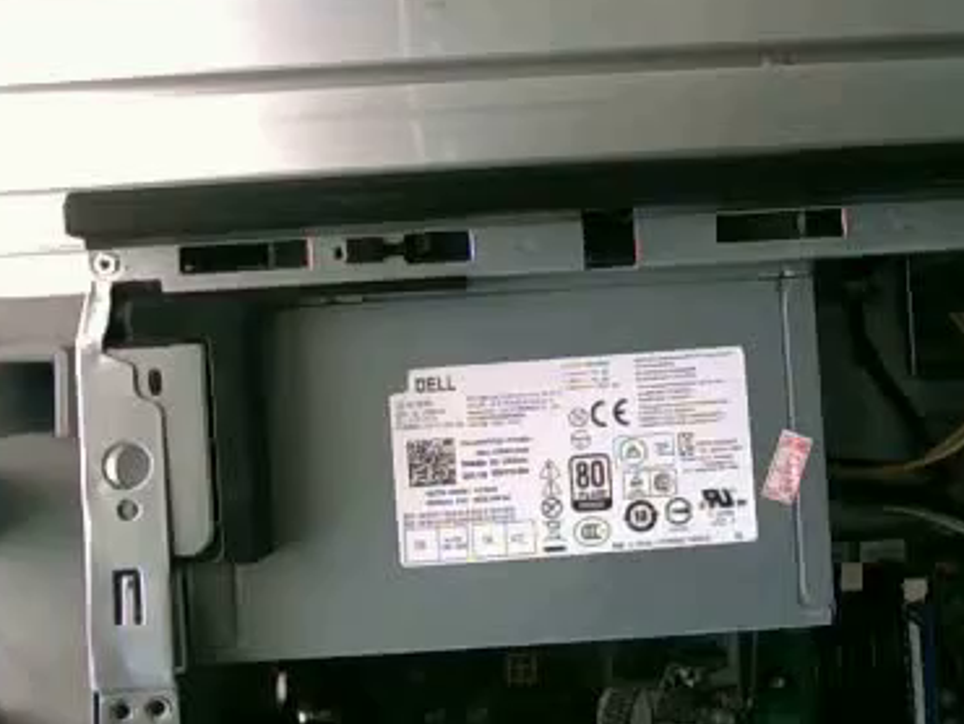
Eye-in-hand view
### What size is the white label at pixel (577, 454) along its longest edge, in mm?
77

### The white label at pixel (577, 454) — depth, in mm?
224

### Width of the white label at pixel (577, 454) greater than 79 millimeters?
no

